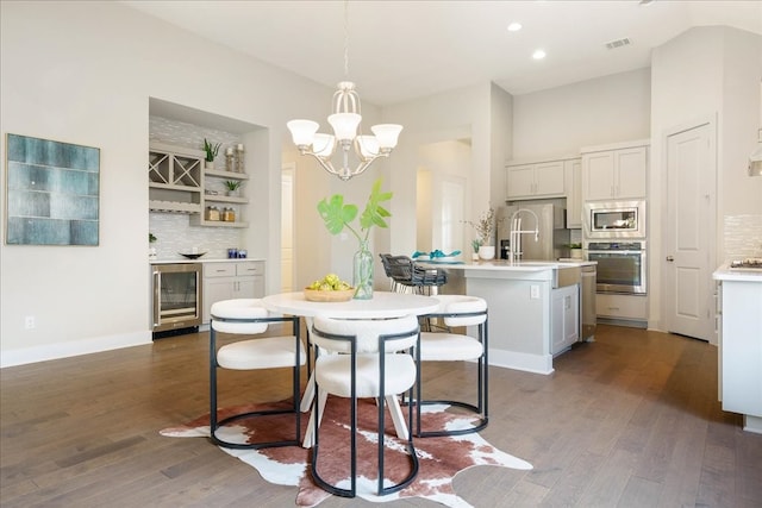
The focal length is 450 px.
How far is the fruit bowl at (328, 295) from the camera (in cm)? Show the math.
Edges: (304, 295), (353, 295)
True size ~ 27.3 cm
Size in the image = 353 - 304 = 49 px
Distance = focal length * true size / size in the image = 450 * 27.3 / 49 = 250.7 cm
